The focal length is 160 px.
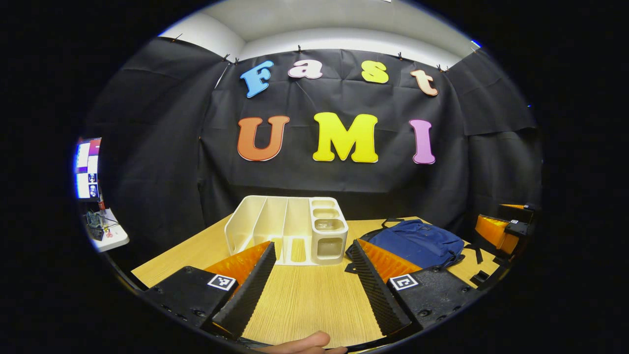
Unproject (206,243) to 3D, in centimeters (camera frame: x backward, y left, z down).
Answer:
(-43.0, 40.4, 27.4)

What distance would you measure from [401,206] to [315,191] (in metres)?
0.505

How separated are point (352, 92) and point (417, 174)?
2.087 ft

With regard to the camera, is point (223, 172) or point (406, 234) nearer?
point (406, 234)

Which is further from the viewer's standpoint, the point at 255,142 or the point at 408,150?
the point at 255,142

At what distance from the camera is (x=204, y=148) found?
760 millimetres

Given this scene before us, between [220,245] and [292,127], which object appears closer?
[220,245]

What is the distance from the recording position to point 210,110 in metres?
0.743

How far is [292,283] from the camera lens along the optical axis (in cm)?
30.6

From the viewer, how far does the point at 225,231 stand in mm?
346

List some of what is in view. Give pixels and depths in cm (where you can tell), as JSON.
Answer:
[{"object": "wooden table", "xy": [309, 305]}, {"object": "schoolbag", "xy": [417, 243], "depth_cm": 37.8}, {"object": "small white side table", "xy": [117, 240]}, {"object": "lit monitor", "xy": [88, 169]}, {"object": "white bookshelf organiser", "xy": [280, 223], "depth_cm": 57.5}]

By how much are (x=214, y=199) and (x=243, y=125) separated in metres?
0.535

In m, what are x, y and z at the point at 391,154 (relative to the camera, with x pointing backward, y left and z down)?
(-0.730, -0.404, -0.148)

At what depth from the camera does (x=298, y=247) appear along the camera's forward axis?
0.499m

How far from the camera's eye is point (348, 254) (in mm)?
436

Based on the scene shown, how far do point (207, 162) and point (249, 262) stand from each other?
3.009ft

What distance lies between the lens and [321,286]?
0.298 m

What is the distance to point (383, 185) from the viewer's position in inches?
29.39
